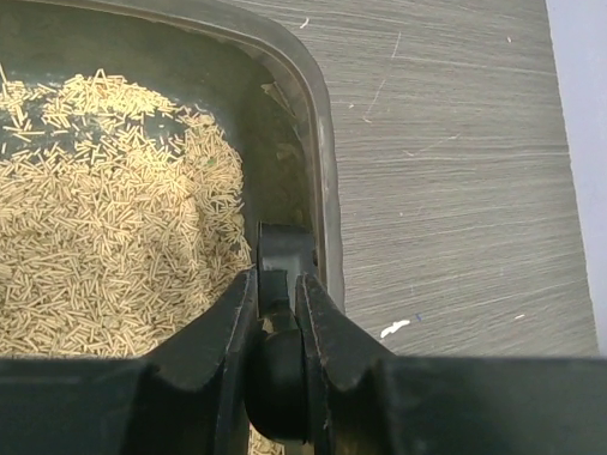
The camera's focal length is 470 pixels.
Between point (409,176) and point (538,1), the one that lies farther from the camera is point (538,1).
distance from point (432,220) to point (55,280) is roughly 29.2 centimeters
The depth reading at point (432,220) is 40.5 centimeters.
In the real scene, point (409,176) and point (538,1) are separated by 29.8 centimeters, point to point.
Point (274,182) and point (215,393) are 25.7 centimeters apart.
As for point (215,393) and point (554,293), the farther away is point (554,293).
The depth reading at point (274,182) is 31.2 centimeters.
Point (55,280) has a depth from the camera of 24.1 centimeters.
